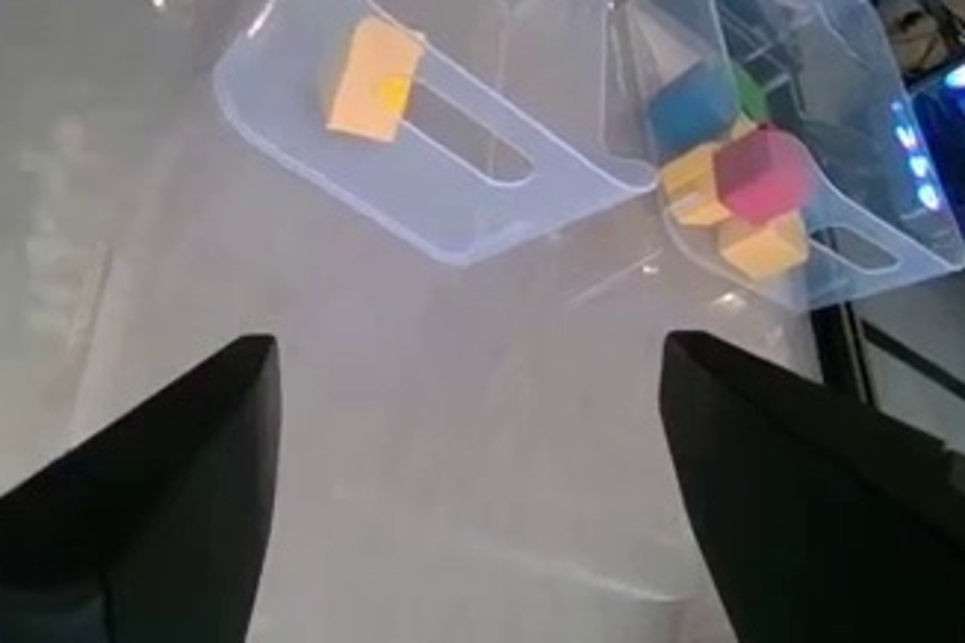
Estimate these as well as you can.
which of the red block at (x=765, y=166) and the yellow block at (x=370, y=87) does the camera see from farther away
The red block
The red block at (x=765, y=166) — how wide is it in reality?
4.2 centimeters
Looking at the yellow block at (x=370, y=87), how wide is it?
2.5 centimeters
